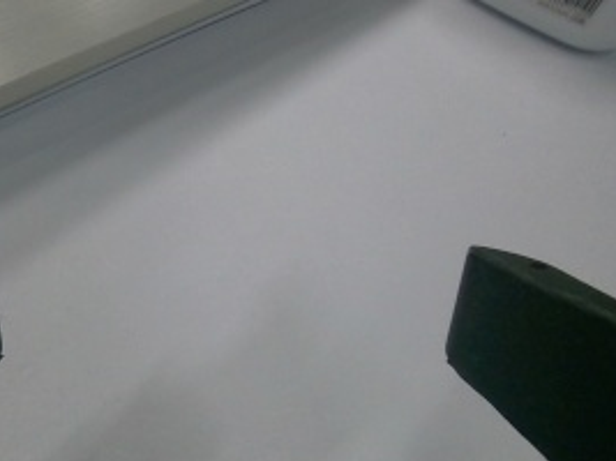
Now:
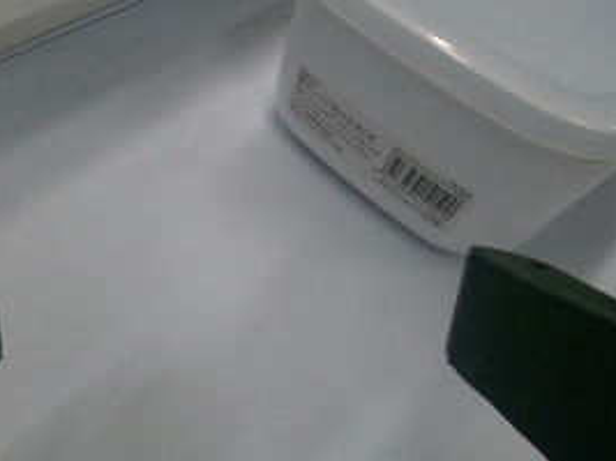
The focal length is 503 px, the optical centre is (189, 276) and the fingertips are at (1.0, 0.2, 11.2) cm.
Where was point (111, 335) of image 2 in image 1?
[144, 355]
